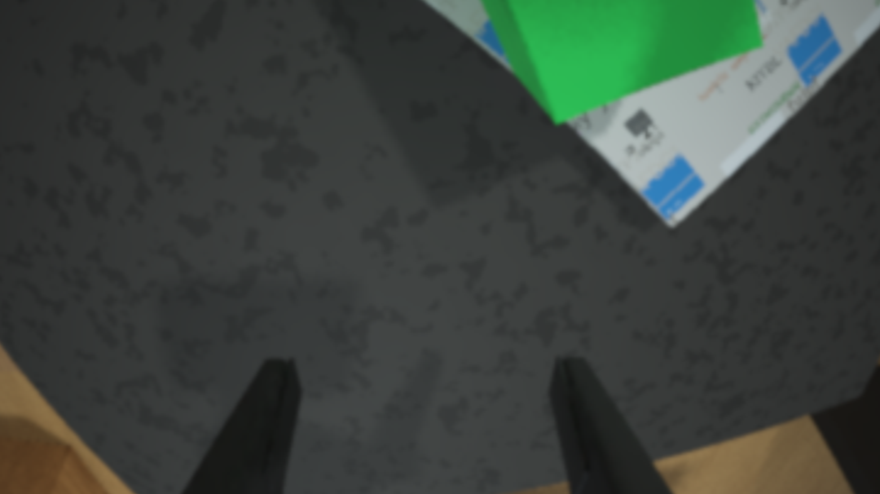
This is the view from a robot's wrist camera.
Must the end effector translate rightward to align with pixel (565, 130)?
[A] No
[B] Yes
B
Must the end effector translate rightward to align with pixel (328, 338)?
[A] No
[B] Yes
A
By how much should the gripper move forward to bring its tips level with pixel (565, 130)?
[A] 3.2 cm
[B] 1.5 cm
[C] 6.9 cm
C
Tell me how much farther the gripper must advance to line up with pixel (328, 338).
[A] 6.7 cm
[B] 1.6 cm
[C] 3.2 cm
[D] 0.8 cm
A
